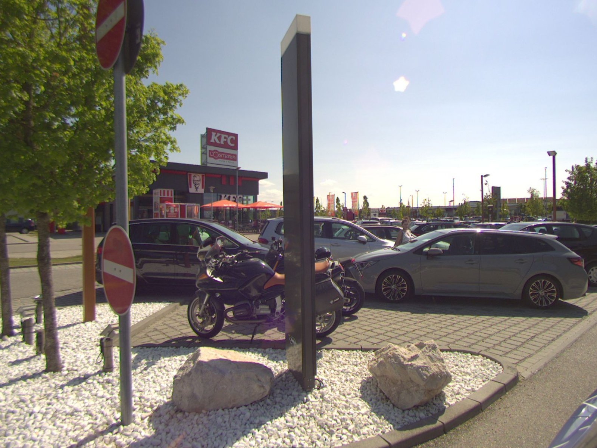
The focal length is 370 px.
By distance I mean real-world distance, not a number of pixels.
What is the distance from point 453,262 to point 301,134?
510 centimetres

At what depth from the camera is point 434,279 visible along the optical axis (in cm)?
702

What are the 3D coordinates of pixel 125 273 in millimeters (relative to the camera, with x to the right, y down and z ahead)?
(-3508, 949, 7480)

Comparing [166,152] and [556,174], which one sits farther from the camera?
[556,174]

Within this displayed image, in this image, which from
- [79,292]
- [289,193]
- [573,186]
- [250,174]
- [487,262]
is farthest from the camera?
[250,174]

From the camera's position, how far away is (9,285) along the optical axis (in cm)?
460

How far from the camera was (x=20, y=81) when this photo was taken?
252 centimetres

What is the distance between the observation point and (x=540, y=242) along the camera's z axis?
281 inches

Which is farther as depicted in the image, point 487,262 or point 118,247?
point 118,247

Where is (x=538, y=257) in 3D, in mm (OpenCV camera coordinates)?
(4448, 595, 6877)

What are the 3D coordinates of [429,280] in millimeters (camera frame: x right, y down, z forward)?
(2479, 1030, 7043)

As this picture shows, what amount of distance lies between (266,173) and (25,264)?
103 feet

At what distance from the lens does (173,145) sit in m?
3.66

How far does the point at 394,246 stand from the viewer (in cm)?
846

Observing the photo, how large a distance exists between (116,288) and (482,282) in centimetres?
716

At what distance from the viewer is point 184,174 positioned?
37634 mm

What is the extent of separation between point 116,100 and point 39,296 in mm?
6475

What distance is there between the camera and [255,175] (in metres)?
41.8

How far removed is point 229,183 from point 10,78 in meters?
39.0

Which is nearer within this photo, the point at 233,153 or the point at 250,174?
the point at 250,174

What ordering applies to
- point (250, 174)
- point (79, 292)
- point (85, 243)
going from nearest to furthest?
point (85, 243), point (79, 292), point (250, 174)

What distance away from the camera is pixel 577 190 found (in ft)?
74.5

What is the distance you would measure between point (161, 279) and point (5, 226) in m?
3.20
